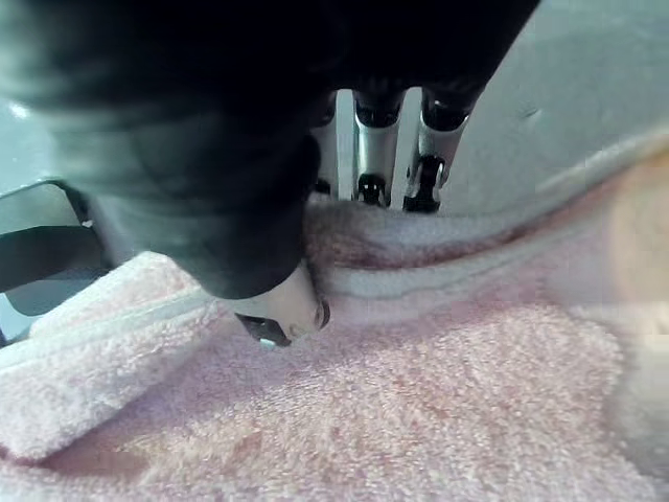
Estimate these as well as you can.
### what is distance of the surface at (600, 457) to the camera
13.2 centimeters

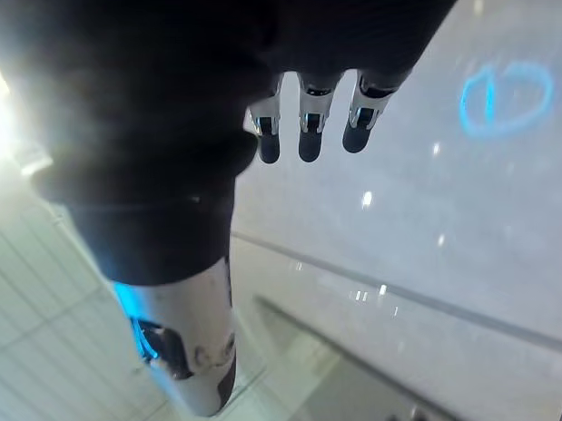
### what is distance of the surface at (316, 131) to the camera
15.5 centimeters

